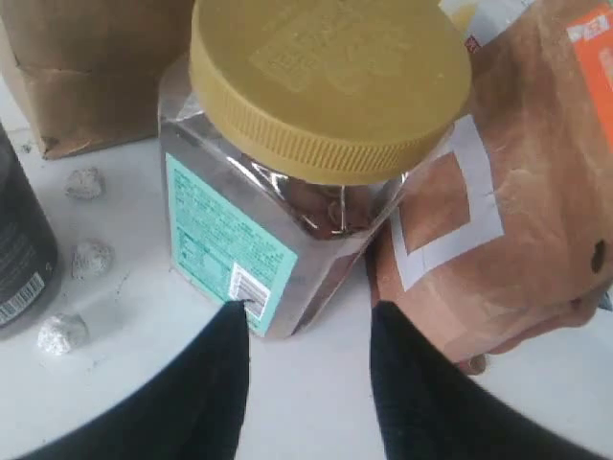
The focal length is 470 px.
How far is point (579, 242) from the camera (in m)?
0.168
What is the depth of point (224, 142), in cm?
15.9
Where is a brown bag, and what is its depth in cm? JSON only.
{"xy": [83, 64], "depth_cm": 22.3}
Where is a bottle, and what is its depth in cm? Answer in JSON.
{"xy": [301, 112], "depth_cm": 13.7}
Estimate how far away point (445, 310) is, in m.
0.208
